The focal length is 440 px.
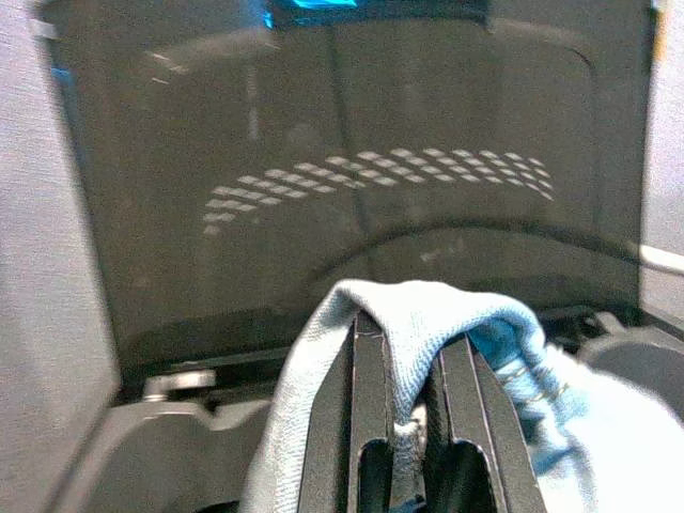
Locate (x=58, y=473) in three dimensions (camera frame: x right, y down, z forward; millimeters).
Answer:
(-163, 124, 246)

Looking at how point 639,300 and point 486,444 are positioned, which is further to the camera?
point 639,300

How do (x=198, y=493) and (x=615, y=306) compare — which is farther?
(x=615, y=306)

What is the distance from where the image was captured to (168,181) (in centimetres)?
29.1

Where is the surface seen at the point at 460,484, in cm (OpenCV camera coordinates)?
(1.9, 3.8, 7.1)

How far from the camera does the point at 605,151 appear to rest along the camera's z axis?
13.24 inches

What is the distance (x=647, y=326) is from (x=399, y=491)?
360 mm

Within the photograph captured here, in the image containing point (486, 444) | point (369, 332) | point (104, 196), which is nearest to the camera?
point (486, 444)

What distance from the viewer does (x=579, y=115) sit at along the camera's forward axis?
327 millimetres

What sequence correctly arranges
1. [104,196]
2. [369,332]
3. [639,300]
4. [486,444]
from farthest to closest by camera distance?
[639,300], [104,196], [369,332], [486,444]

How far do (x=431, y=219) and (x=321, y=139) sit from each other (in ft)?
0.346

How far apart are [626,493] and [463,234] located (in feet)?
0.851

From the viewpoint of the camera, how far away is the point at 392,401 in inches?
3.03

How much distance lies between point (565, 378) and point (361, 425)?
5.7cm

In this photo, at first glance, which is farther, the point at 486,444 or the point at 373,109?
the point at 373,109

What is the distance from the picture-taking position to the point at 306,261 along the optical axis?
332 millimetres

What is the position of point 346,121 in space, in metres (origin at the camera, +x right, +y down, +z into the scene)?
(0.001, -0.092, 0.300)

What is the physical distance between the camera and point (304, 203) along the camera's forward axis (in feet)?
1.038

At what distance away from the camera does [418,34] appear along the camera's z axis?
28.6cm

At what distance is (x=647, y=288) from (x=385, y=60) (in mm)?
286

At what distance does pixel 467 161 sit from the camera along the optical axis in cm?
32.7

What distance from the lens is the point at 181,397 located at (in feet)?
1.011

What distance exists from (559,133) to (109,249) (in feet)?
1.104
